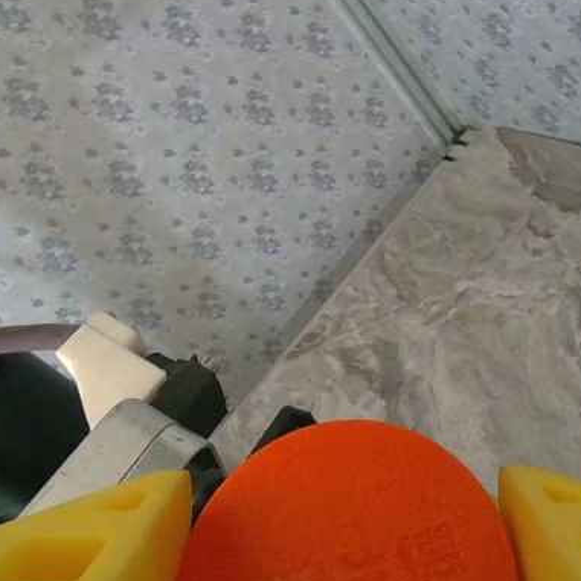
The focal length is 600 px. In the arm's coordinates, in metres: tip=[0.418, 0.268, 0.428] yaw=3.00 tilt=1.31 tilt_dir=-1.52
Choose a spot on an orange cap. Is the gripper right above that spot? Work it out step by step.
Orange cap: at (351, 531)
Spot straight below the gripper: (344, 497)
Error right in the image ≈ 0.005 m
Error up in the image ≈ -0.008 m
Image right, in the arm's axes = (cos(yaw), sin(yaw)) = (cos(3.00), sin(3.00)) = (-0.990, 0.141)
Image up, in the arm's axes = (-sin(yaw), cos(yaw)) = (-0.141, -0.990)
Move = error right × image right + error up × image up = 0.005 × (-0.990, 0.141) + (-0.008) × (-0.141, -0.990) = (-0.004, 0.009) m
New position = tip + move = (0.418, 0.268) + (-0.004, 0.009) = (0.414, 0.277) m
Length of the move = √((-0.004)² + 0.009²) = 0.010 m
Lined up (within 0.02 m)? 0.010 < 0.02, so yes
